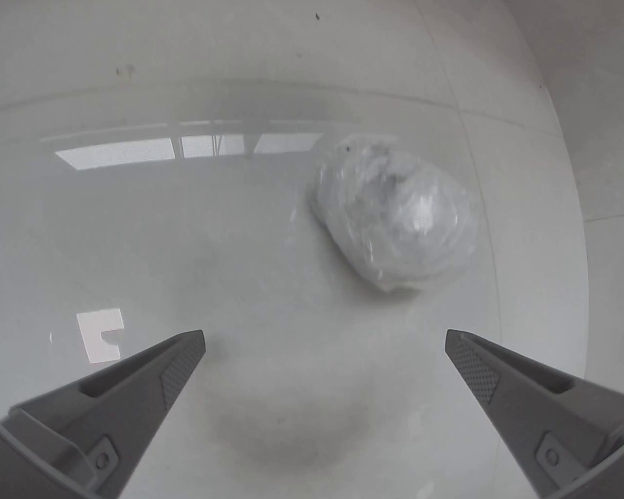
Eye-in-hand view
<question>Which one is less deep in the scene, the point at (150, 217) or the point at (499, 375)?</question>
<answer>point at (499, 375)</answer>
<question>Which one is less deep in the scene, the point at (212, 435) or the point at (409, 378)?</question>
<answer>point at (212, 435)</answer>
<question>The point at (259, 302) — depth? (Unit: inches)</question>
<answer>4.8</answer>
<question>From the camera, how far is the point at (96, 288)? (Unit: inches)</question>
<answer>3.6</answer>
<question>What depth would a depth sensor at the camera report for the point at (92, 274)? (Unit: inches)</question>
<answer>3.6</answer>
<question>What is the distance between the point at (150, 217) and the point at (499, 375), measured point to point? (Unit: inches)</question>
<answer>5.6</answer>
